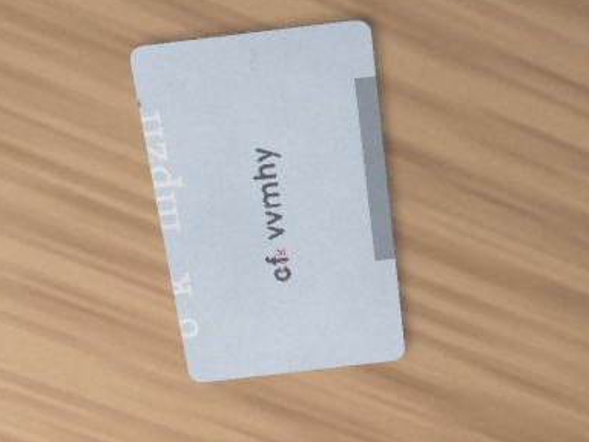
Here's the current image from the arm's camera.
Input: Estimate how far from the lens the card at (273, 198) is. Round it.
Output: I'd estimate 11 in.
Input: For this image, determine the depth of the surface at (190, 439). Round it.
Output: Around 12 in.
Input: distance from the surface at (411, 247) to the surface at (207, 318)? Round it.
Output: It's about 2 in.
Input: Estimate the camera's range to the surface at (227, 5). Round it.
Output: Depth: 11 in.
